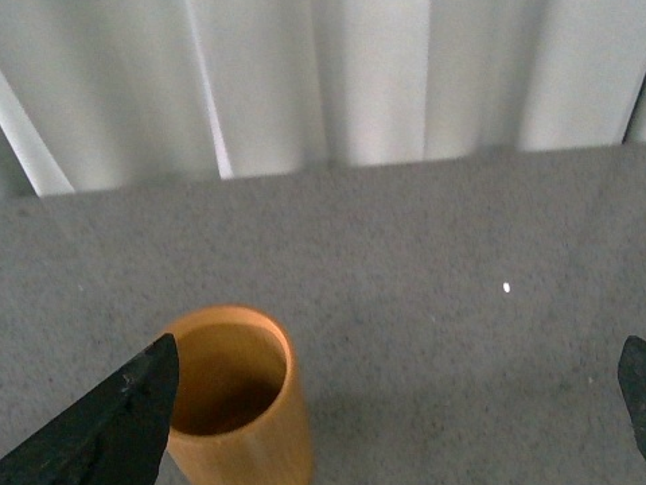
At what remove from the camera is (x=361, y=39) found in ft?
1.587

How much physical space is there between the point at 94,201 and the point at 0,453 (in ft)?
0.873

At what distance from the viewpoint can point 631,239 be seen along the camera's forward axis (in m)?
0.486

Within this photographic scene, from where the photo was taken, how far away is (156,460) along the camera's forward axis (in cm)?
9.5

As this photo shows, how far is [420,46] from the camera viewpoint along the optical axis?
478 millimetres

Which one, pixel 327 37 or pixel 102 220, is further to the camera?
pixel 102 220

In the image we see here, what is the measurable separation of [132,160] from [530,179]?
42.5cm

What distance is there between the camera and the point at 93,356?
0.444 m

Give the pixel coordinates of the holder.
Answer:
(238,416)

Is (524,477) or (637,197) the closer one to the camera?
(524,477)

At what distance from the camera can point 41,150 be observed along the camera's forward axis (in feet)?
1.780

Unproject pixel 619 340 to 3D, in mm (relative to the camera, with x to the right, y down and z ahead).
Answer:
(235, 77, 415)

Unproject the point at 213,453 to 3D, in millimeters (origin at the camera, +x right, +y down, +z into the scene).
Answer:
(-51, 99, 254)

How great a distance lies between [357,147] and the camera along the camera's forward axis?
1.892 ft

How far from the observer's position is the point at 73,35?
47.5cm

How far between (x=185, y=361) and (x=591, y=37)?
460 millimetres

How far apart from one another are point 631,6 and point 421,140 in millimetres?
227

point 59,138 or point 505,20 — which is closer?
point 505,20
